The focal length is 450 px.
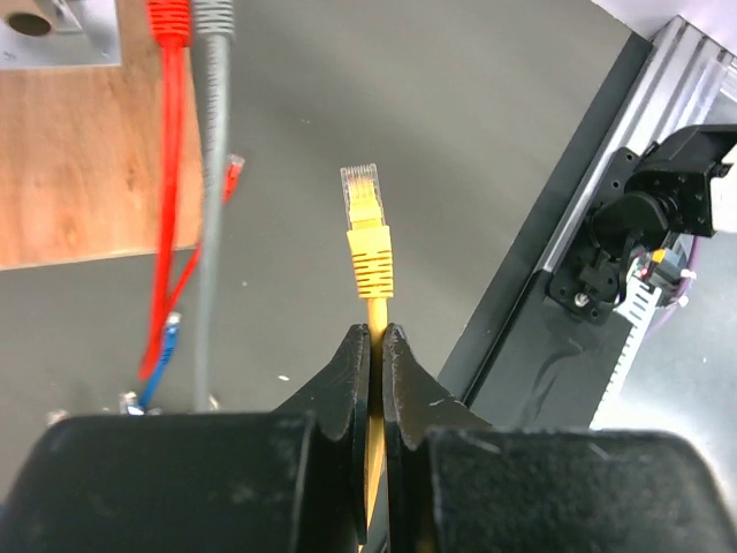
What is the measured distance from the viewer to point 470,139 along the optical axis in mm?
472

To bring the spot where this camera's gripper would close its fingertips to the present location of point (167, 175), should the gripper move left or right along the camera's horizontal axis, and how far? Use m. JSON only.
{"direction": "left", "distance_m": 0.068}

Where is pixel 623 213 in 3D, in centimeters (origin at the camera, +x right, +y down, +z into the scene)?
(22.1, -5.6, 39.7)

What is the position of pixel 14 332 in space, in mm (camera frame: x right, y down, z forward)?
(-289, 44, 357)

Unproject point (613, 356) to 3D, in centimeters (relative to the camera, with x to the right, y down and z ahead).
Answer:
(24.2, 8.0, 45.2)

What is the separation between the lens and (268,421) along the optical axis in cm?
3.4

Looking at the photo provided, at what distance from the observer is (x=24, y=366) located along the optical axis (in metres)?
0.354

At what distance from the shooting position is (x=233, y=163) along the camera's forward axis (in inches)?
15.80

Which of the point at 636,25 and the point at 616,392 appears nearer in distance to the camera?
the point at 616,392

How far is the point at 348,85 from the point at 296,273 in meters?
0.200

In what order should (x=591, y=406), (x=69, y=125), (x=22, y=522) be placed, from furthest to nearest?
(x=591, y=406) → (x=69, y=125) → (x=22, y=522)

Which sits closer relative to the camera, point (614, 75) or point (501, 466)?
point (501, 466)

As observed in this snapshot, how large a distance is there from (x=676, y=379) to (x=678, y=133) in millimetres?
254

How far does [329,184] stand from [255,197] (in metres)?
0.071

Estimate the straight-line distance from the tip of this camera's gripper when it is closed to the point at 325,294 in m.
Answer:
0.267

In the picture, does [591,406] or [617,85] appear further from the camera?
[617,85]

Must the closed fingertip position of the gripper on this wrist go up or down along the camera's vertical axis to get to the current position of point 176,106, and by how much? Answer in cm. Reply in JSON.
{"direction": "up", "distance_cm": 7.3}

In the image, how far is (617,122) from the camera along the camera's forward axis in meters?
0.517

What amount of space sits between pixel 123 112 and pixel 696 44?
2.165ft

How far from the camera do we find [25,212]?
14.34 inches

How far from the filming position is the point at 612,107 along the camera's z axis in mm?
524

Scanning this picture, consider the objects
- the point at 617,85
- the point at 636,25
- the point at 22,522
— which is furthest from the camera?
the point at 636,25

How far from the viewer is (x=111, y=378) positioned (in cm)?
36.5

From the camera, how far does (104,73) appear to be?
0.395 meters

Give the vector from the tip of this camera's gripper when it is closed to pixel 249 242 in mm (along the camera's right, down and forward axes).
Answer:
(-114, -51, 258)

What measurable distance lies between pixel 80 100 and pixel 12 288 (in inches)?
6.66

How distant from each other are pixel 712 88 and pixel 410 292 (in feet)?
1.536
